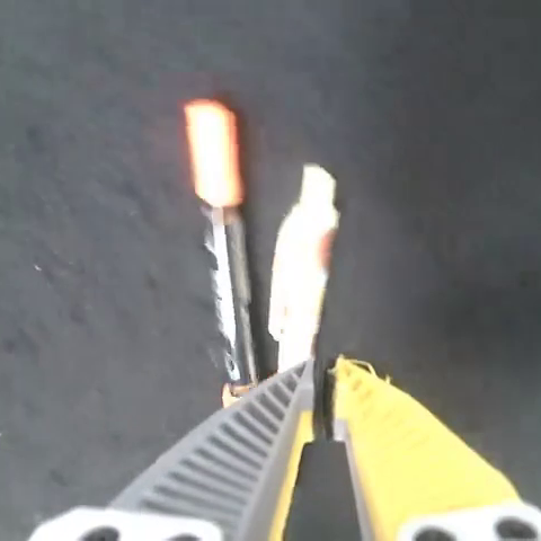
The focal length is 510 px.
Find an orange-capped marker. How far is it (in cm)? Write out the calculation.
Position in the image: (211, 121)
Edges: (208, 100), (220, 207)
Apparent span = sqrt((220 - 208)^2 + (207 - 100)^2) = 108 px
Physical span: about 2.9 cm
Distance from the camera = focal length * physical span / apparent span = 510 * 2.9 / 108 = 13.7 cm
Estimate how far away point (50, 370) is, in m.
0.20
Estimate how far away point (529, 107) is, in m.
0.14
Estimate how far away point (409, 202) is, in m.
0.15
